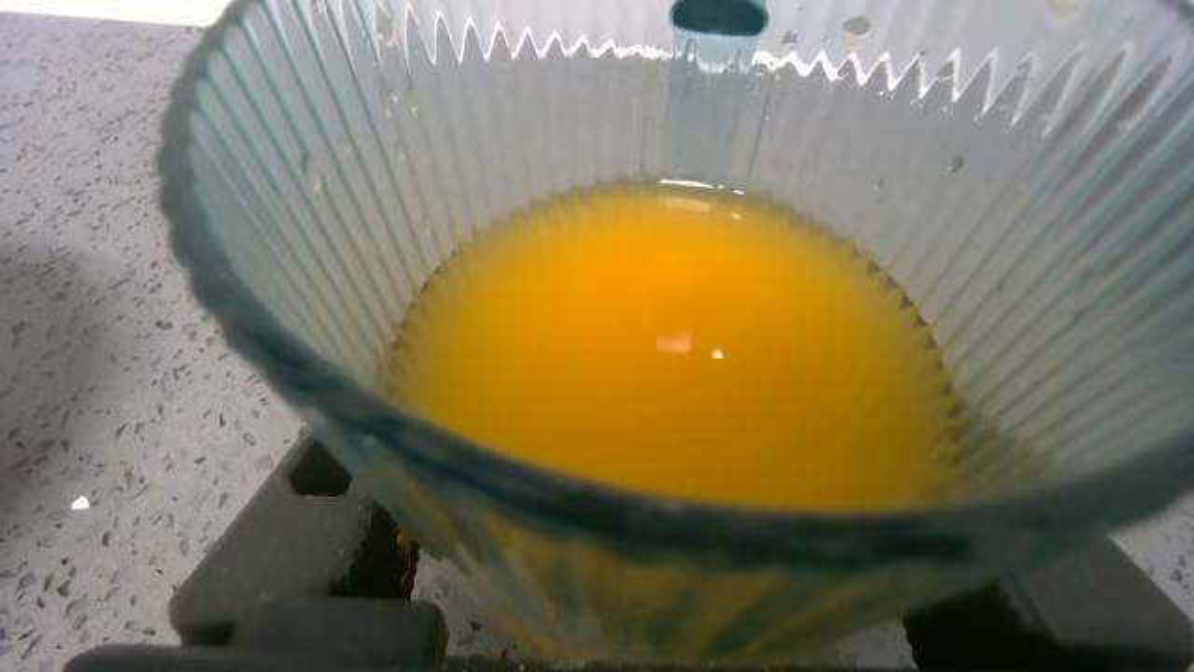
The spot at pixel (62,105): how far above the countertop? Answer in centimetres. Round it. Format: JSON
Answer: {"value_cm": 0}
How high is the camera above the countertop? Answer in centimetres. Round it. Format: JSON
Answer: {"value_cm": 13}
